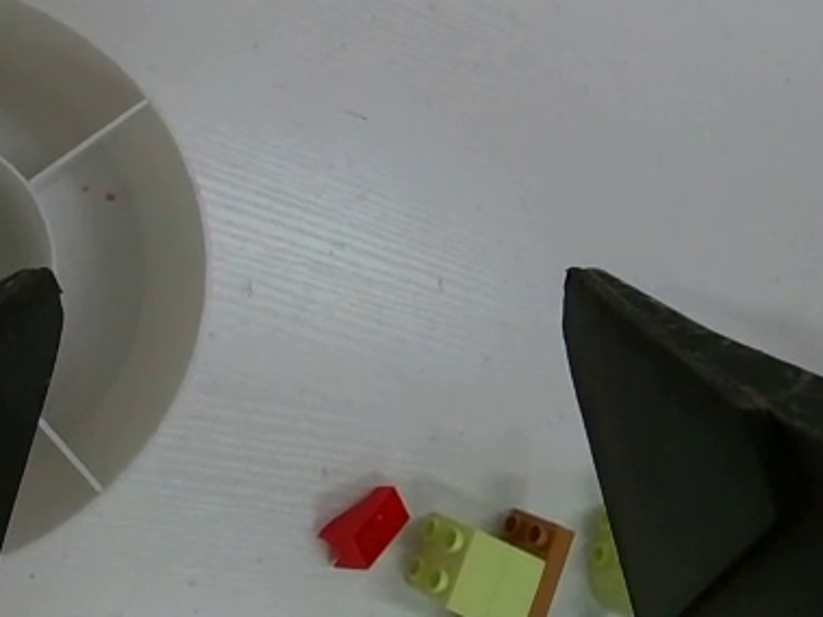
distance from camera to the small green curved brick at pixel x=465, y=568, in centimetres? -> Around 32.8cm.
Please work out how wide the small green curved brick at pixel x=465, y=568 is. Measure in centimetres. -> Approximately 3.2cm.
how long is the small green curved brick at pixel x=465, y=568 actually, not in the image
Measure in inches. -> I'd guess 2.0in.
